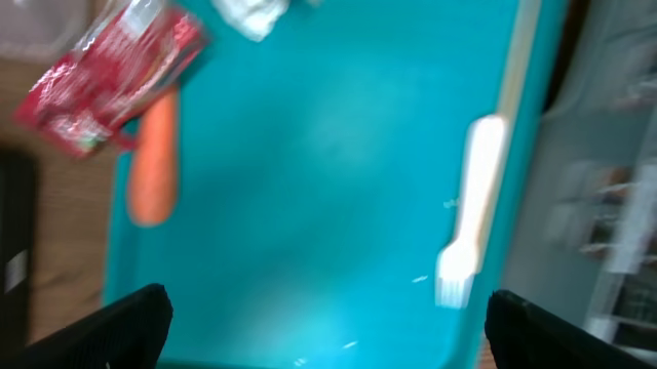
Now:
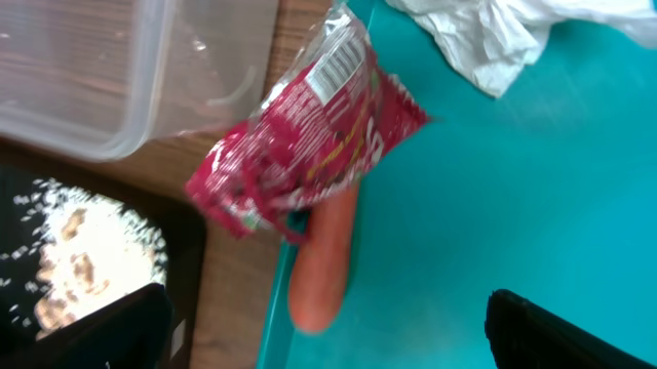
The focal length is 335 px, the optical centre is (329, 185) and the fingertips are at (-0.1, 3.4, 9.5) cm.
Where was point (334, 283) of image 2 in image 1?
[166, 176]
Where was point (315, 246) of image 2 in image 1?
[148, 147]
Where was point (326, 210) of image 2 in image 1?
[154, 117]
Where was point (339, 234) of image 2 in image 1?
[166, 135]
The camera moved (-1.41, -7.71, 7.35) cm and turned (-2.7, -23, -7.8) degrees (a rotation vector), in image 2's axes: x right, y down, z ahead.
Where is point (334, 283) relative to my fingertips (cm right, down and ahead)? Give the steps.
Match in image 1: (166, 176)
Lens distortion: small
Without the rotation = (166, 176) rotated by (2.7, 23, 7.8) degrees = (315, 150)
Parallax in y = 150 − 283 = -133 px
Pixels from centre = 150 − 185 = -35 px
Depth = (focal length × move down − pixels from centre × move ahead) / parallax = (335 × (-7.71) − (-35) × 7.35) / (-133) = (-2582.85 − (-257.25)) / (-133) = -2325.6 / (-133) = 17.5 cm
Right of the camera = (x − centre x) × depth / focal length = (334 − 329) × 17.5 / 335 = 0.3 cm
Down from the camera = (y − centre y) × depth / focal length = (283 − 185) × 17.5 / 335 = 5.1 cm
Offset = (right, down, depth) − fingertips = (0.3, 5.1, 17.5) − (-0.1, 3.4, 9.5) = (0.4, 1.7, 8.0) cm
Would the fingertips close on that exact spot? no
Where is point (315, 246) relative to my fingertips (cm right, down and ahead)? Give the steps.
Match in image 1: (148, 147)
Lens distortion: small
Without the rotation = (148, 147) rotated by (2.7, 23, 7.8) degrees = (303, 123)
Parallax in y = 123 − 246 = -123 px
Pixels from centre = 123 − 185 = -62 px
Depth = (focal length × move down − pixels from centre × move ahead) / parallax = (335 × (-7.71) − (-62) × 7.35) / (-123) = (-2582.85 − (-455.7)) / (-123) = -2127.15 / (-123) = 17.3 cm
Right of the camera = (x − centre x) × depth / focal length = (315 − 329) × 17.3 / 335 = -0.7 cm
Down from the camera = (y − centre y) × depth / focal length = (246 − 185) × 17.3 / 335 = 3.2 cm
Offset = (right, down, depth) − fingertips = (-0.7, 3.2, 17.3) − (-0.1, 3.4, 9.5) = (-0.6, -0.2, 7.8) cm
Would the fingertips close on that exact spot? no
